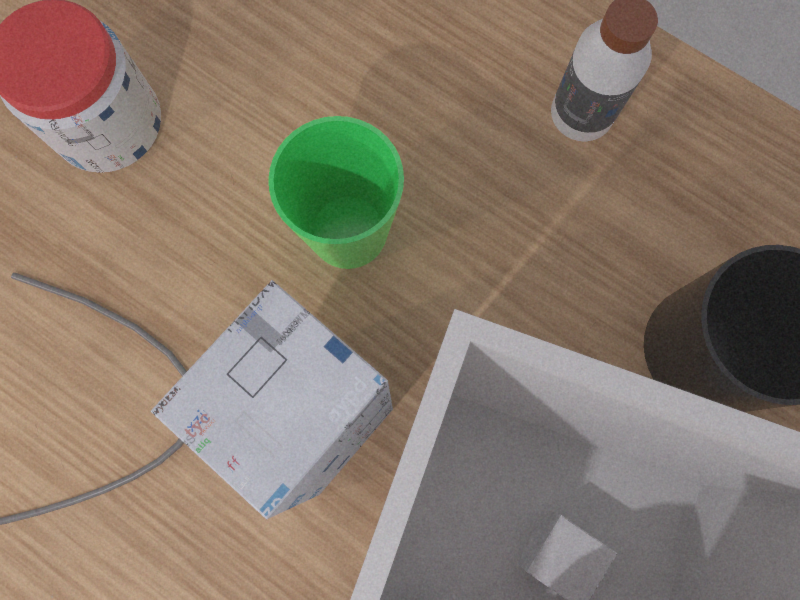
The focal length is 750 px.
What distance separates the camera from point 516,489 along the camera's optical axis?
0.49 m

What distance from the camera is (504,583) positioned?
478mm

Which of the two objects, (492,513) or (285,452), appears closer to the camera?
(285,452)

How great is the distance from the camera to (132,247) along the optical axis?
527mm

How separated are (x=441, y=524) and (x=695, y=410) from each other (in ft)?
0.79

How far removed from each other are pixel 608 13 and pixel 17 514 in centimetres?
48.1

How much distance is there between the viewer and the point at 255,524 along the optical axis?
489 mm

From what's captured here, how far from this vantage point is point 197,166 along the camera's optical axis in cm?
53.9

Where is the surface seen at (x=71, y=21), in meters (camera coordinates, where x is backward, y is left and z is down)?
(-0.455, 0.200, -0.169)

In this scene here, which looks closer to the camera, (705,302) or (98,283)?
(705,302)

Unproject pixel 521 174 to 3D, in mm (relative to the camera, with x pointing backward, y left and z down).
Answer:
(-538, -87, -90)

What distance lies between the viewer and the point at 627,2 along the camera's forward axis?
1.422 ft

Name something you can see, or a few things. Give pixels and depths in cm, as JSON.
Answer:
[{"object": "cup", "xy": [338, 188], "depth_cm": 51.6}, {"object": "jar", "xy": [76, 86], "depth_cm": 44.6}]

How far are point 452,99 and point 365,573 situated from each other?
374 mm

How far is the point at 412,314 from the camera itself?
1.696ft

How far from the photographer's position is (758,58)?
4.124 ft

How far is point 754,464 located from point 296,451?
7.90 inches

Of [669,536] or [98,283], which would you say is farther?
[98,283]
